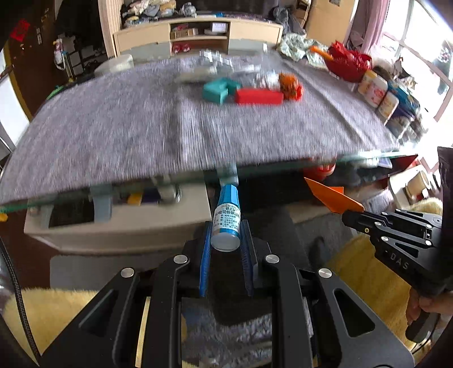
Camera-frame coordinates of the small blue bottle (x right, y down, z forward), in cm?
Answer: (-0.1, 3.5, 10.4)
